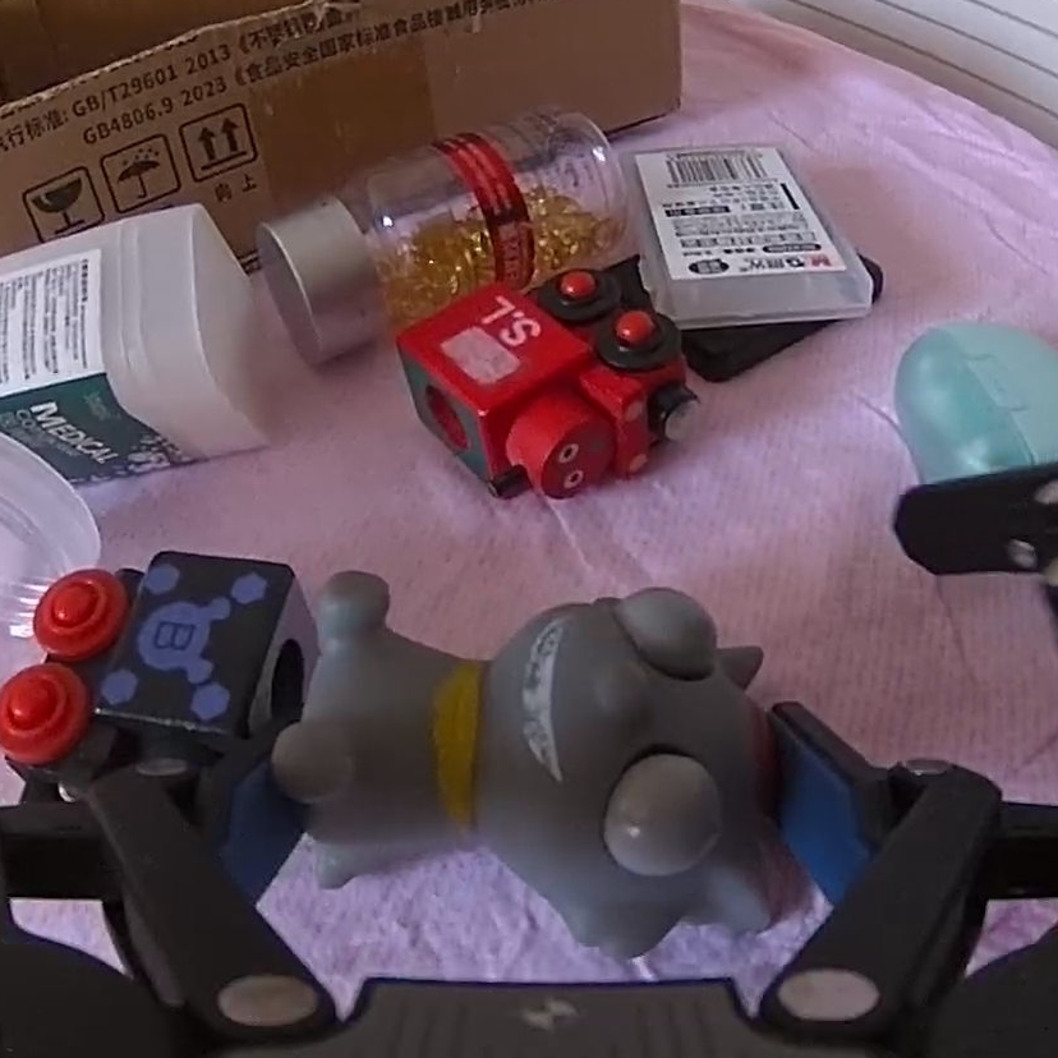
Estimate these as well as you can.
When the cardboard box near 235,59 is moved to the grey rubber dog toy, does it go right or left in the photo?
right
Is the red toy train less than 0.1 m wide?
yep
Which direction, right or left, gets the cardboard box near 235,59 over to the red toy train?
right
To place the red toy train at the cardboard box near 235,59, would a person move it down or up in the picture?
up
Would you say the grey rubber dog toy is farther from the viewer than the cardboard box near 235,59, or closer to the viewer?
closer
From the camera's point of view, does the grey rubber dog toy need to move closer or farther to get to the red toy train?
farther
